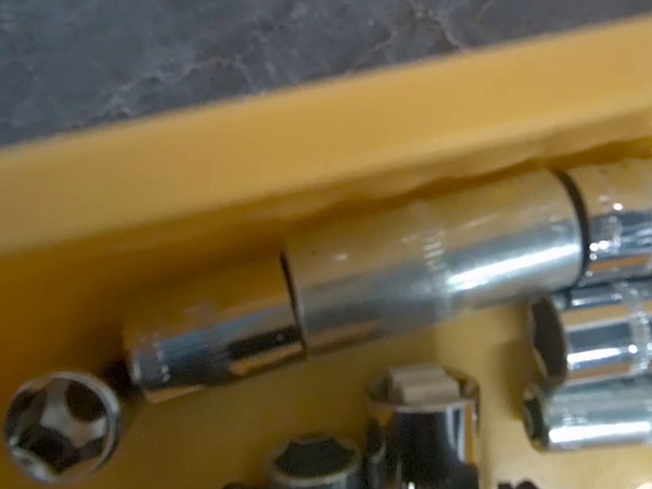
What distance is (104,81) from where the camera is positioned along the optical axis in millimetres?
97

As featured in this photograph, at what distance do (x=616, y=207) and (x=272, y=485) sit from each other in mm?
69

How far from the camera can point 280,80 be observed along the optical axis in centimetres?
9.8

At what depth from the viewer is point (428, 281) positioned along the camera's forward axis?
8.2cm

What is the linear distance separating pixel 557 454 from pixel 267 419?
0.184 ft

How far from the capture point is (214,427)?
10.0cm

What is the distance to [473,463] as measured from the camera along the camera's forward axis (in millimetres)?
88

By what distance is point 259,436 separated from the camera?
100 mm

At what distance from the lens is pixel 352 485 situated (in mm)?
90

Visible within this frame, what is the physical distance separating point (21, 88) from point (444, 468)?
93 millimetres

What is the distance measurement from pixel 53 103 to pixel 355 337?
0.065 metres

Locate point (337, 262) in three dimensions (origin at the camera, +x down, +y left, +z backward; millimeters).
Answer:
(2, -2, -81)

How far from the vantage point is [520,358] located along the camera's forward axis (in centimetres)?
10.1

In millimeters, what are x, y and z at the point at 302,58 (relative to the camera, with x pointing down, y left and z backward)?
(-32, 4, -97)

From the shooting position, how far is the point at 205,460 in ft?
0.329

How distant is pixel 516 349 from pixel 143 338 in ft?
0.217

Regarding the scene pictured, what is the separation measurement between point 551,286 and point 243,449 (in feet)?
0.198

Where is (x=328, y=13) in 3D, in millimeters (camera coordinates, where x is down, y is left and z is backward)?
(-40, -1, -97)
